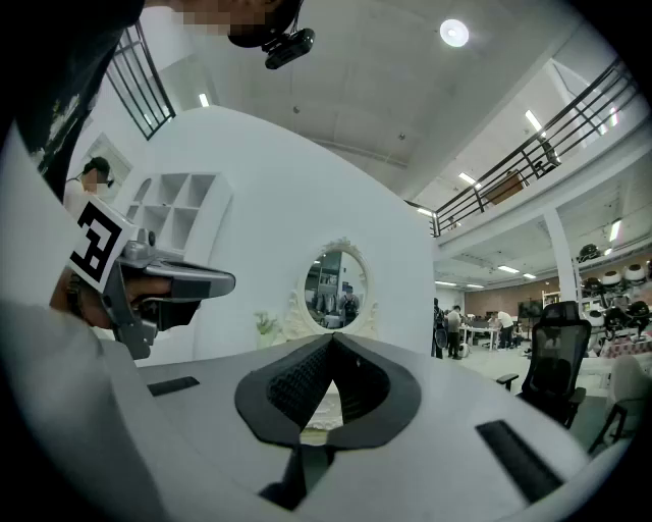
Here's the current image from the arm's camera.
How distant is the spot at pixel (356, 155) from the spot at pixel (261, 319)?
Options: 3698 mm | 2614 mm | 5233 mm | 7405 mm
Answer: 5233 mm
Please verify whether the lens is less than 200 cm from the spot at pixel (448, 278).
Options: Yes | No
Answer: No
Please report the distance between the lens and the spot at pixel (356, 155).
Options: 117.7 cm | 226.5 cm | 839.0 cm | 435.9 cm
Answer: 435.9 cm
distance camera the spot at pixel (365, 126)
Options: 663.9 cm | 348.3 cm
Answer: 348.3 cm
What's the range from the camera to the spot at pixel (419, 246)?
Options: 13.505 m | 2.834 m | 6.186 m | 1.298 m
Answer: 1.298 m
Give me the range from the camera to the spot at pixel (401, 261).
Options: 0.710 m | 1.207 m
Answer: 1.207 m
